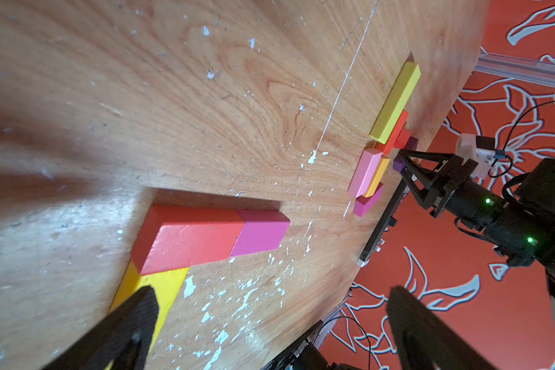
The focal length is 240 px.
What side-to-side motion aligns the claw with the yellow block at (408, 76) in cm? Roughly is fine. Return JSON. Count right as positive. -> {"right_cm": 16}
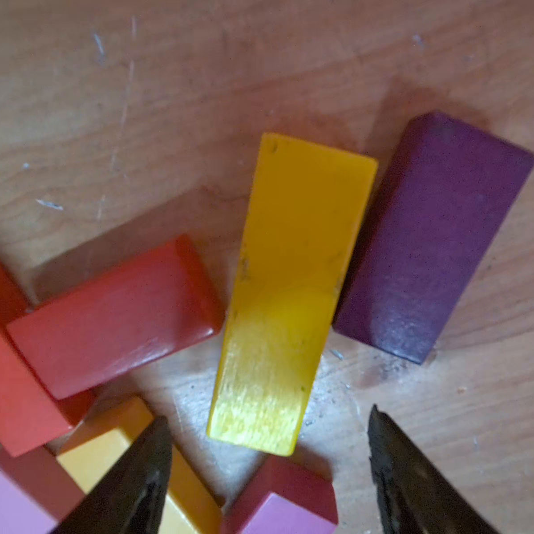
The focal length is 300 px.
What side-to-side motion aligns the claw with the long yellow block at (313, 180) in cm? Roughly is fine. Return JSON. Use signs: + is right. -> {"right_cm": 1}
